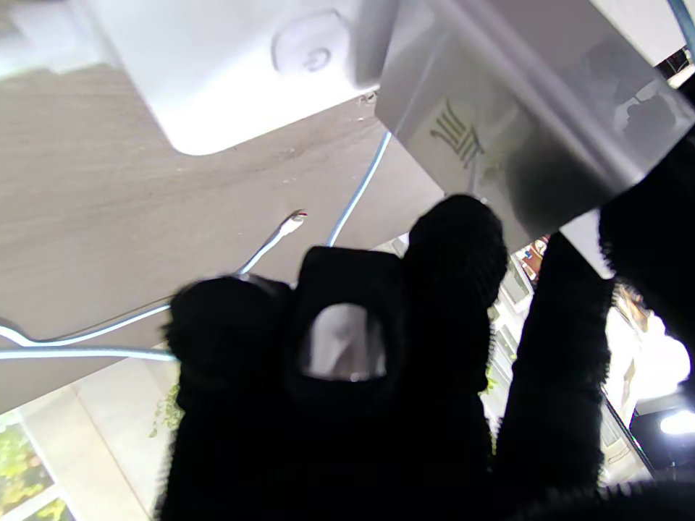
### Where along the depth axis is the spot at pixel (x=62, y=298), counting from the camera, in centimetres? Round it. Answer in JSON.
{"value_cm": 21}

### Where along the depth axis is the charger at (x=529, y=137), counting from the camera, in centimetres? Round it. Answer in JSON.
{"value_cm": 8}

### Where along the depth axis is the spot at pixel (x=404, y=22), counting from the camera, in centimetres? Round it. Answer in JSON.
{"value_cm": 9}

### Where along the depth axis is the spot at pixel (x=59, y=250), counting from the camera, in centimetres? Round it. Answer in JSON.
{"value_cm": 16}

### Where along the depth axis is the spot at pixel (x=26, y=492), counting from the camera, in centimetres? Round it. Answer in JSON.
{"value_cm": 39}

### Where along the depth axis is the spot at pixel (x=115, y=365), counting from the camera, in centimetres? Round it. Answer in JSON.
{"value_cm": 46}

